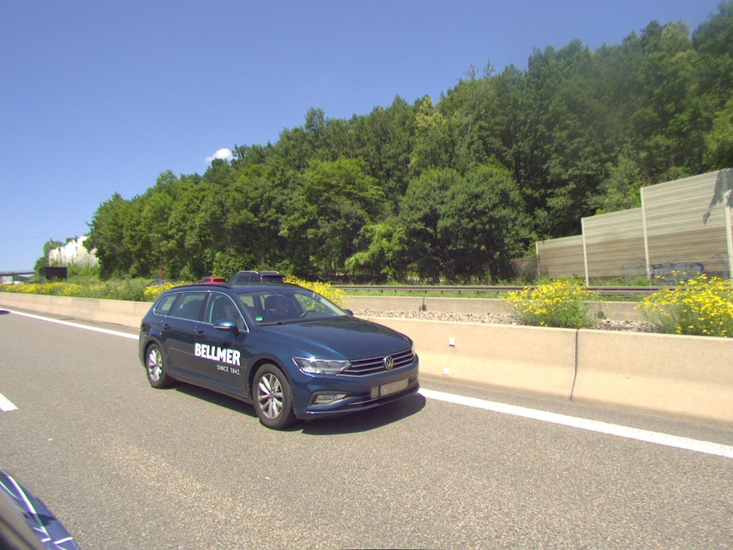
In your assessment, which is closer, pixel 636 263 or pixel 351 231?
pixel 636 263

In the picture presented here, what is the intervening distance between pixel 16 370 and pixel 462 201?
84.2 feet

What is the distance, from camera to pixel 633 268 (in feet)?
80.6

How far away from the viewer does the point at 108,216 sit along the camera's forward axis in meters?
80.5

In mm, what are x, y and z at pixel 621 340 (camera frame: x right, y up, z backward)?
(2888, -714, -5027)

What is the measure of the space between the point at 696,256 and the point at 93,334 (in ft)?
83.2

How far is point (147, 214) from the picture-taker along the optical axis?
6959cm

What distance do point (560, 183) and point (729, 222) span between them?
1010 inches

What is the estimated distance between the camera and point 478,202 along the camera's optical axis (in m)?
29.3

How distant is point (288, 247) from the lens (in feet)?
149

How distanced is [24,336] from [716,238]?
27.3 m

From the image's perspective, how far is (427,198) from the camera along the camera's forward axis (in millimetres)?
33318

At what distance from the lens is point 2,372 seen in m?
8.12

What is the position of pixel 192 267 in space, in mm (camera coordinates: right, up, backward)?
(-23073, 952, -62007)

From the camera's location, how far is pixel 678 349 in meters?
4.63

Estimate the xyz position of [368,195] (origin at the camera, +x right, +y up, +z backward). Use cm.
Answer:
(21, 713, -4201)

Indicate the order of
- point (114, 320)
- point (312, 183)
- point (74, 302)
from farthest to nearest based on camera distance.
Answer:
point (312, 183)
point (74, 302)
point (114, 320)

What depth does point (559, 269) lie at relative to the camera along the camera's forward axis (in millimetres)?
29500

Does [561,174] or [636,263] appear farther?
[561,174]

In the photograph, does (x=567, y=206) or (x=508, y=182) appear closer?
(x=508, y=182)

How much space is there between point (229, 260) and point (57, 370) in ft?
152

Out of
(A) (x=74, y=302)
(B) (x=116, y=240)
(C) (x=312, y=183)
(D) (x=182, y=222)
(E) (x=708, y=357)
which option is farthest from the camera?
(B) (x=116, y=240)

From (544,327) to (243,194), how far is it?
48.9 metres
